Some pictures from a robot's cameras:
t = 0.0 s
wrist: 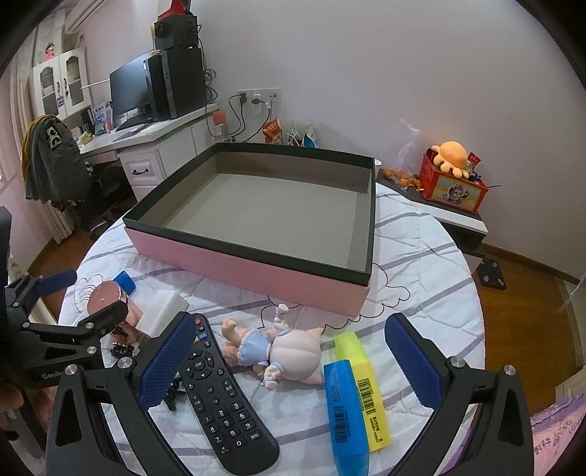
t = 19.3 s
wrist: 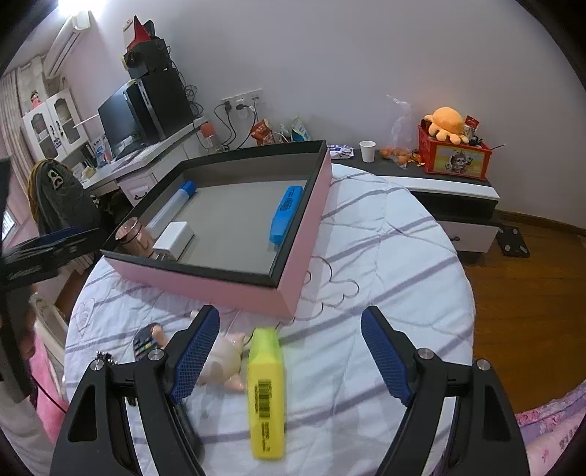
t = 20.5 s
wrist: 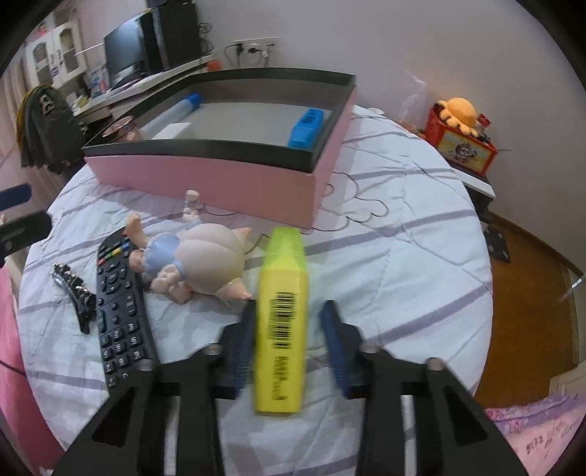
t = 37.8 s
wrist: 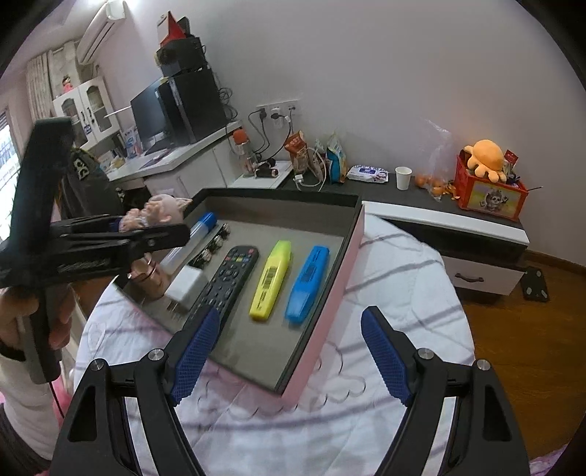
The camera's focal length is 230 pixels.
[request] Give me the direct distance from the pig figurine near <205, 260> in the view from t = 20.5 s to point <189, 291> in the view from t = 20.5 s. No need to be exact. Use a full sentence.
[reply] The actual distance between the pig figurine near <205, 260> in the view from t = 20.5 s and point <189, 291> in the view from t = 20.5 s is close to 33 millimetres.
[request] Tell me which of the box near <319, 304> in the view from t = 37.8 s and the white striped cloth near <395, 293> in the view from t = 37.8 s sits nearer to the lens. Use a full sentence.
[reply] Comparing the box near <319, 304> in the view from t = 37.8 s with the white striped cloth near <395, 293> in the view from t = 37.8 s, the nearer to the camera is the box.
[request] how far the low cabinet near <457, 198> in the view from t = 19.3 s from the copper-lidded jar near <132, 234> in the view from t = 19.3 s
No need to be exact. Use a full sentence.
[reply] Taking depth into account, the low cabinet near <457, 198> in the view from t = 19.3 s and the copper-lidded jar near <132, 234> in the view from t = 19.3 s are 1030 millimetres apart.
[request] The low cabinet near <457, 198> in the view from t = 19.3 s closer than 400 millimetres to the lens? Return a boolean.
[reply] false
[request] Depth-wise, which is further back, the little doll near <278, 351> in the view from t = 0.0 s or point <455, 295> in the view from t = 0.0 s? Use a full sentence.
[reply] Of the little doll near <278, 351> in the view from t = 0.0 s and point <455, 295> in the view from t = 0.0 s, the more remote from the camera is point <455, 295> in the view from t = 0.0 s.
